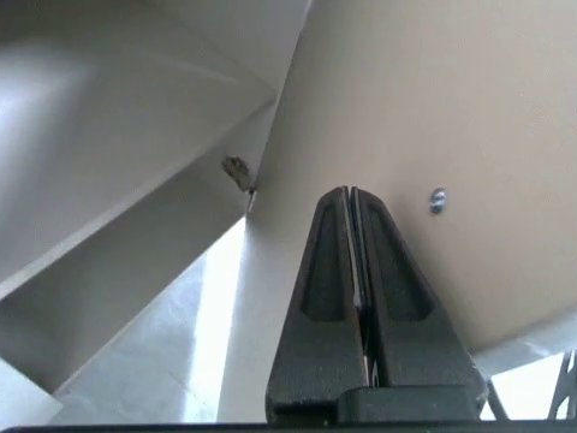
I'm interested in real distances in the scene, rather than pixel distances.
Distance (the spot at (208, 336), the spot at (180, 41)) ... 53.9 cm
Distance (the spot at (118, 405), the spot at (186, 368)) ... 12.5 cm
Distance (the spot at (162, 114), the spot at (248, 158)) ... 20.8 cm
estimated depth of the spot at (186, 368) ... 75.1 cm
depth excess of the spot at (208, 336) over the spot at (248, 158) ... 16.4 cm
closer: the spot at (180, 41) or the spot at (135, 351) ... The spot at (180, 41)
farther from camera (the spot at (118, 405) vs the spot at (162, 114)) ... The spot at (118, 405)
